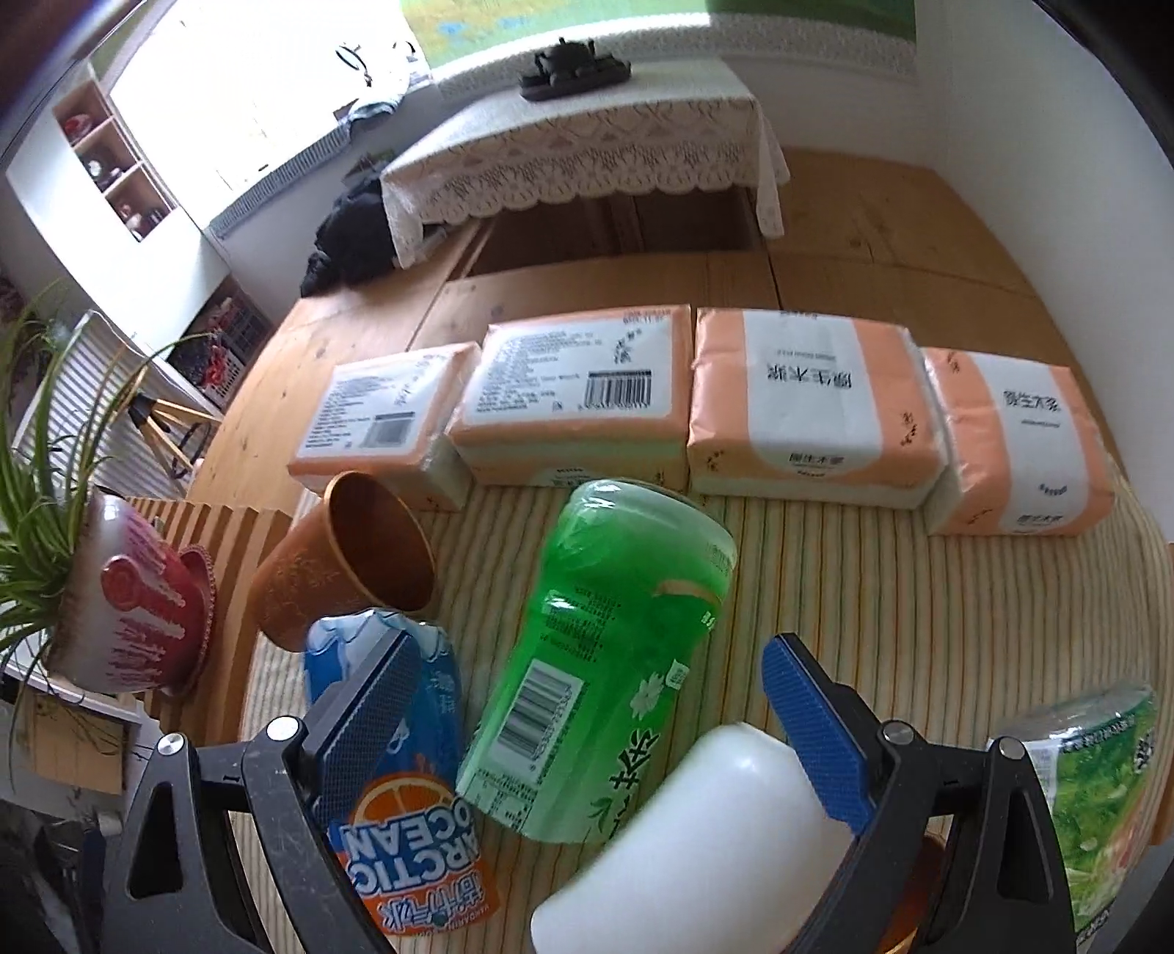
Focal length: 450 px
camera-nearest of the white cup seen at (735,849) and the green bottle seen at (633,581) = white cup
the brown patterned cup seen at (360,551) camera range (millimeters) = 209
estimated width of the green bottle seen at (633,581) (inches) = 2
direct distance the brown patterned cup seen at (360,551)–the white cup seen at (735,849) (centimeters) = 21
